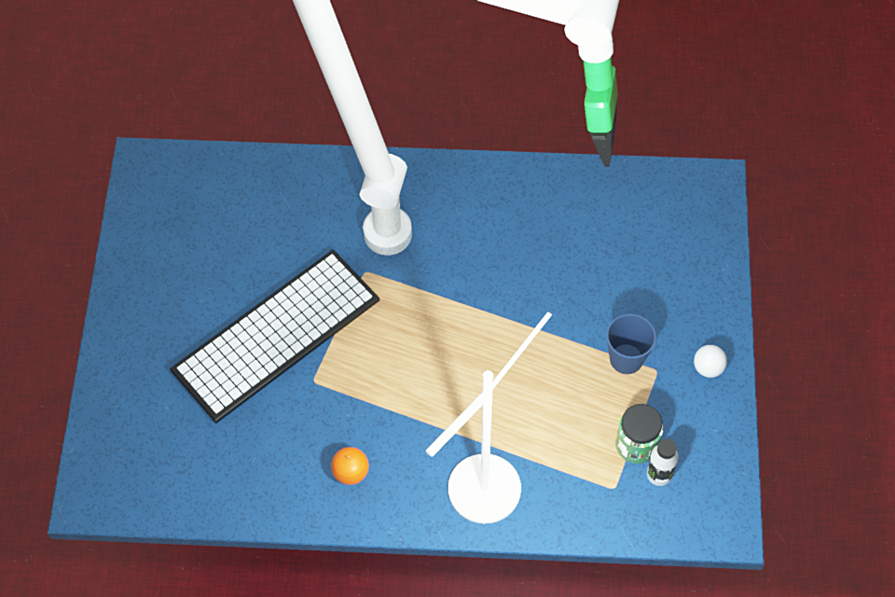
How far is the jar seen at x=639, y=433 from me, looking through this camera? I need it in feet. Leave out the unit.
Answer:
8.4
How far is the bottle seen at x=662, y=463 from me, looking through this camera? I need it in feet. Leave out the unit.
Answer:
8.4
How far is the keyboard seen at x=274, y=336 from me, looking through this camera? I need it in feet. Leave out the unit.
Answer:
9.0
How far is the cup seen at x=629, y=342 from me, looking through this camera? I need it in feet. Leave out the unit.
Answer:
9.0
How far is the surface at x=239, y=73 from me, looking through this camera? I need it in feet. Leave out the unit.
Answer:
12.5
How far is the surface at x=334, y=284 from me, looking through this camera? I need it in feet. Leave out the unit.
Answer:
9.2
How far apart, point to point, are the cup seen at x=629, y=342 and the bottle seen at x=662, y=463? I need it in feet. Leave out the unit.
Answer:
0.9
